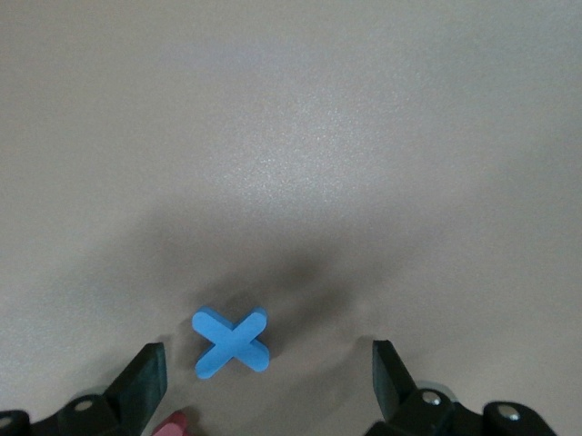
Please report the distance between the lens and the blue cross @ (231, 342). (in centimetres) ~14.8 centimetres.
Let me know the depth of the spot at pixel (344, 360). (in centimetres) ~15.6 centimetres.
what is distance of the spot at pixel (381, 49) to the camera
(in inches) ~6.0 inches.
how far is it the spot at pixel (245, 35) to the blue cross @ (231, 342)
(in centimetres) ~13.1 centimetres.
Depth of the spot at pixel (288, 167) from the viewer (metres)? ~0.153 metres.
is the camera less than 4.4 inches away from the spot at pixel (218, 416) No.
